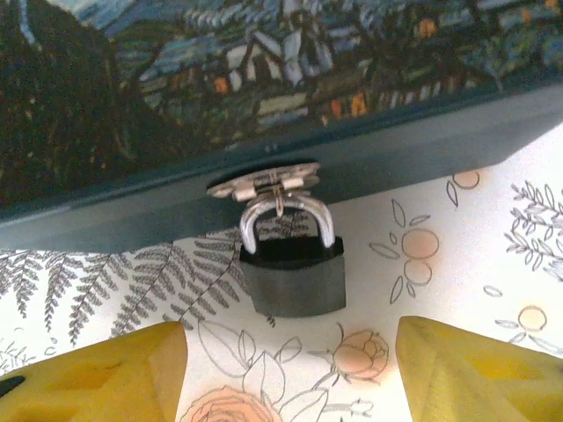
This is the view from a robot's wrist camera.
Less than 2 in between the lens and pixel (508, 208)? Answer yes or no. no
Less than 9 in between the lens and pixel (36, 260)? Answer yes or no. yes
Less than 9.8 in between the lens and pixel (488, 232)? Answer yes or no. yes
Less than 2.1 in between the lens and pixel (374, 228)? Answer yes or no. no
Less than 2.8 in between the lens and pixel (149, 308)? Answer yes or no. no
